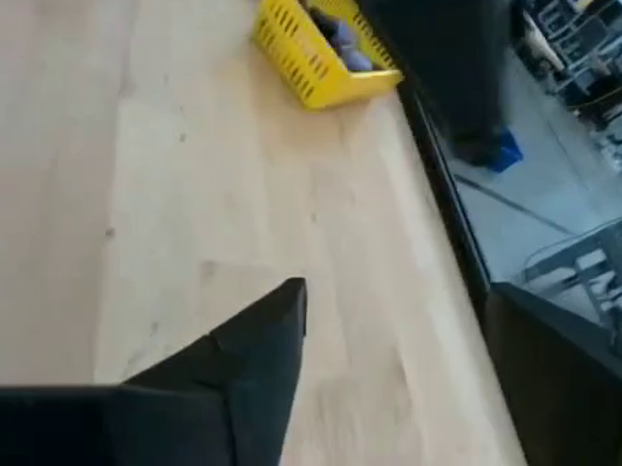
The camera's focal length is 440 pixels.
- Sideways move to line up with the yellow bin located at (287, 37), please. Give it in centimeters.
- 6.2 centimeters left
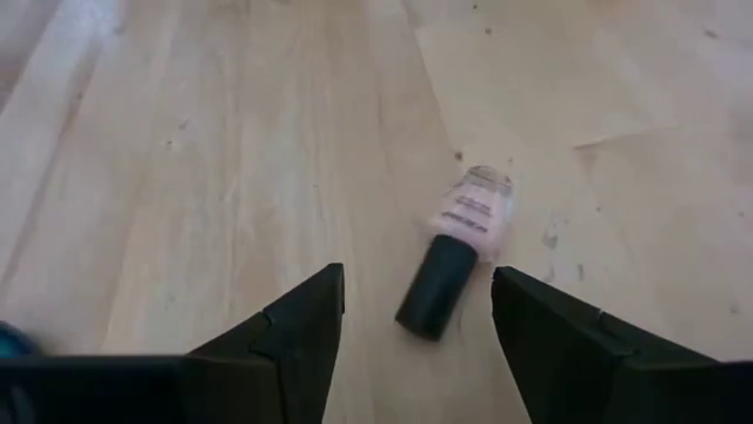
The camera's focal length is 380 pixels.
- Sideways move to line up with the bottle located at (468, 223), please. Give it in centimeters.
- 1.7 centimeters right
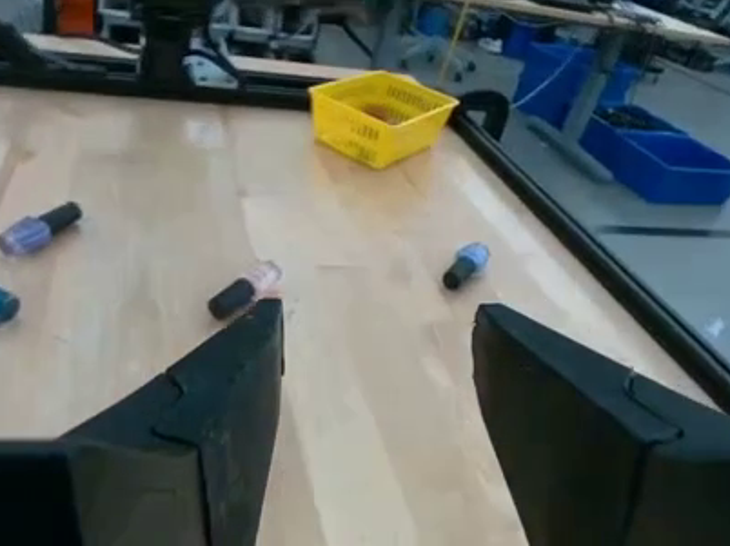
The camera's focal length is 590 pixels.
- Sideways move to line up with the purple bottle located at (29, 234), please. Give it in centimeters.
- 20.5 centimeters left
